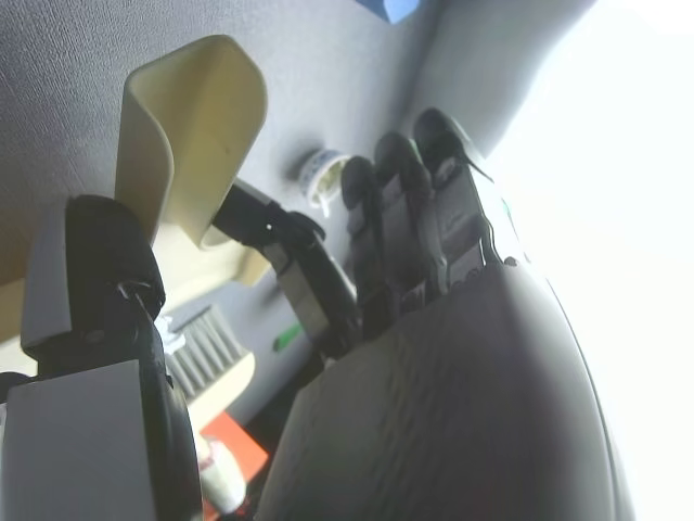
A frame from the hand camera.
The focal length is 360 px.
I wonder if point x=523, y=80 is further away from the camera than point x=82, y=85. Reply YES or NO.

YES

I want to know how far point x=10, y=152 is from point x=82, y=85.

3.0 centimeters

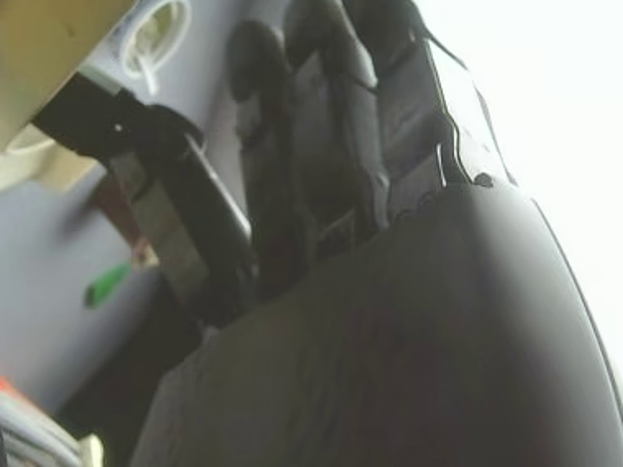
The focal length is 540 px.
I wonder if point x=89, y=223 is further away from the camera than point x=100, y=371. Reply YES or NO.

NO

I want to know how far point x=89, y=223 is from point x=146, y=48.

17.2 centimeters

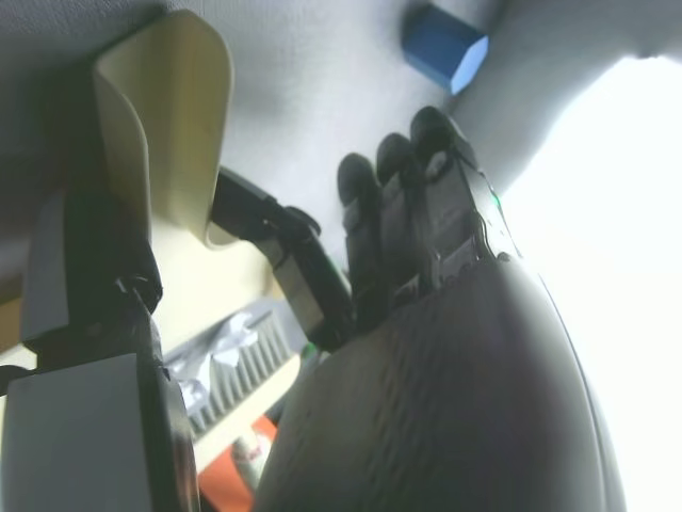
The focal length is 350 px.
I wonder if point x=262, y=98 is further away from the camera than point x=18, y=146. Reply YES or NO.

YES

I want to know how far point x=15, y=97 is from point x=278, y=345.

26.8 centimeters

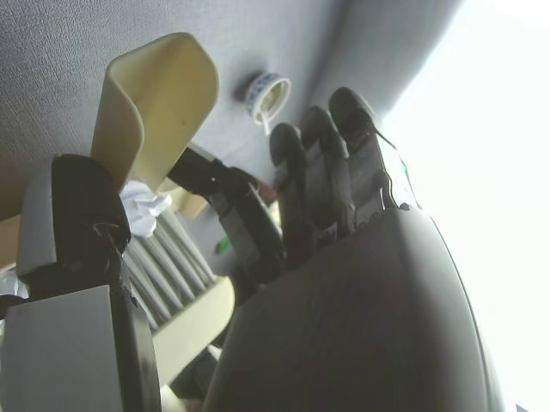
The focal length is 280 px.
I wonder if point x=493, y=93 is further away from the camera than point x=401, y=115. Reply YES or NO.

NO

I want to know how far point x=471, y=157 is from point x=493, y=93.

7.2 centimeters

